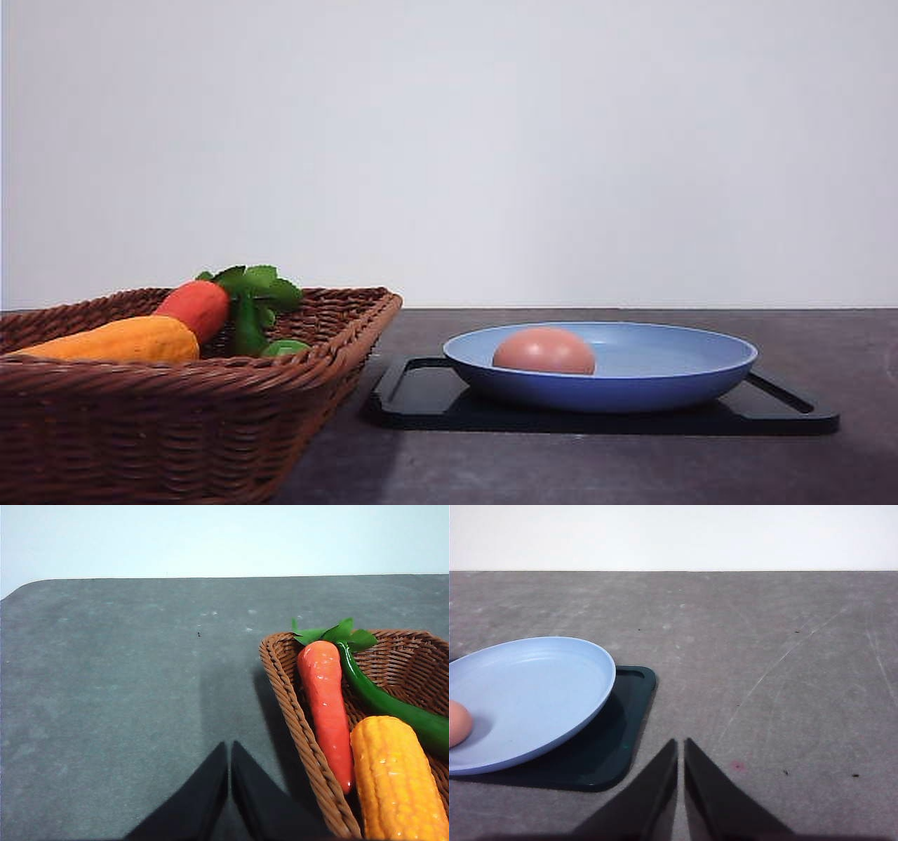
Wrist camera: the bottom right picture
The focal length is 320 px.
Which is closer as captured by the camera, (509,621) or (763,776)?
(763,776)

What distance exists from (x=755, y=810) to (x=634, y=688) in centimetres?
27.2

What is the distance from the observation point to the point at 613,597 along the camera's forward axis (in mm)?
576

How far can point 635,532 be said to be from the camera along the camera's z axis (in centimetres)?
66.2

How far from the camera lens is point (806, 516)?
0.616 metres

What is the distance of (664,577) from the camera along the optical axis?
2.173ft

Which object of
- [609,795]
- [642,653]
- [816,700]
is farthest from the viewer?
[642,653]

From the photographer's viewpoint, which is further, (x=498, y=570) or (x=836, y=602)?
(x=498, y=570)

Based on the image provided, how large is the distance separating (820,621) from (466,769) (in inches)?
17.95

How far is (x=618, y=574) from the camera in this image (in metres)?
0.690

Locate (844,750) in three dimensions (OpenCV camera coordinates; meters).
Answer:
(0.137, 0.066, 0.266)

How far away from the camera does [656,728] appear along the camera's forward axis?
11.54 inches

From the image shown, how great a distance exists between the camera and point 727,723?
0.297 m

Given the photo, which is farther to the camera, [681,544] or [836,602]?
[681,544]

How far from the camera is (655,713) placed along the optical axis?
31.0 centimetres

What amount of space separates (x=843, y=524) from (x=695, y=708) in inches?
21.03

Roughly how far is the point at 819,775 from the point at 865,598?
0.411m

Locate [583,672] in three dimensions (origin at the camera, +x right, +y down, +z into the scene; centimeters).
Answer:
(-10.5, 0.0, 34.8)

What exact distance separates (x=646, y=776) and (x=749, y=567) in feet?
2.159

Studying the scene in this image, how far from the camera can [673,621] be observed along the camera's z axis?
48.6 cm

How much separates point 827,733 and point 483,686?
34.6 centimetres

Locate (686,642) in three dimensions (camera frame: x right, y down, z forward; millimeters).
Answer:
(9, -40, 429)

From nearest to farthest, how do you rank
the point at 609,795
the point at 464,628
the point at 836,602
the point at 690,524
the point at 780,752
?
the point at 609,795 < the point at 780,752 < the point at 464,628 < the point at 836,602 < the point at 690,524
